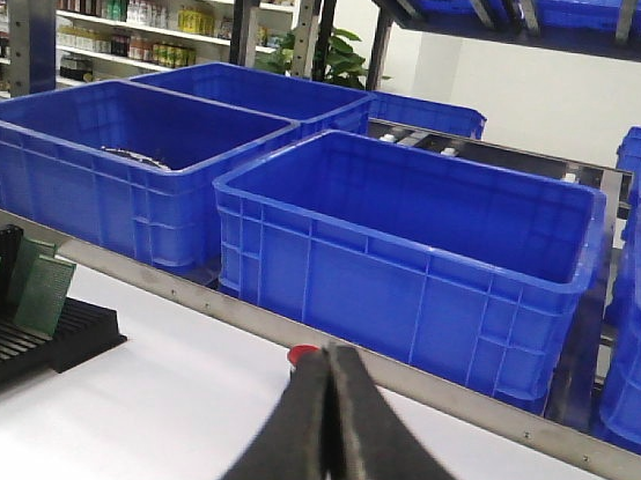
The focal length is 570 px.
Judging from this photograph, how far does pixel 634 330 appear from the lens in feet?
1.720

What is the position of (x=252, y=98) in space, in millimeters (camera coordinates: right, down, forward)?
(-161, -336, 1357)

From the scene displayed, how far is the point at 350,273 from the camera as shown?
2.071ft

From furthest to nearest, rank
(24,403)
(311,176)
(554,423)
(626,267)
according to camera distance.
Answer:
(311,176) → (626,267) → (554,423) → (24,403)

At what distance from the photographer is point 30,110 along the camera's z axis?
0.963 m

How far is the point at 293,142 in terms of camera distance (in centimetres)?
92.9

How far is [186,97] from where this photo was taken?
1.042 metres

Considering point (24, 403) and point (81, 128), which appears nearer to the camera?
point (24, 403)

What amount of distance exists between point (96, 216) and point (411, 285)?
45.8 cm

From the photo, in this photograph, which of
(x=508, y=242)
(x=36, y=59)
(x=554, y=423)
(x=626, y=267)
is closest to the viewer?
(x=554, y=423)

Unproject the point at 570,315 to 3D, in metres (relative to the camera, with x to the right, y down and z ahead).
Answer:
(0.242, 0.073, 0.556)

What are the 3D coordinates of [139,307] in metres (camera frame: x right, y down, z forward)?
(-0.234, 0.087, 0.739)

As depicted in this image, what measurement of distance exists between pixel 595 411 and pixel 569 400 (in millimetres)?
25

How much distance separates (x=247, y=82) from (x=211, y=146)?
36.6 cm

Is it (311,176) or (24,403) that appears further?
(311,176)

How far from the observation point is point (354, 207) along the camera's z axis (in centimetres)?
94.0

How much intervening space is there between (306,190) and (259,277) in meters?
0.238

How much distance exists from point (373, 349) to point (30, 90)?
2.539ft

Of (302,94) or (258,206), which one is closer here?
(258,206)

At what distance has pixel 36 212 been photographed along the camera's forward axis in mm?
860

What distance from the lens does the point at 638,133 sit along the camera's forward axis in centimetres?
167.4

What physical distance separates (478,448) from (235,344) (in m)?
0.294

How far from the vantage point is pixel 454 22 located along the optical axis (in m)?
2.373
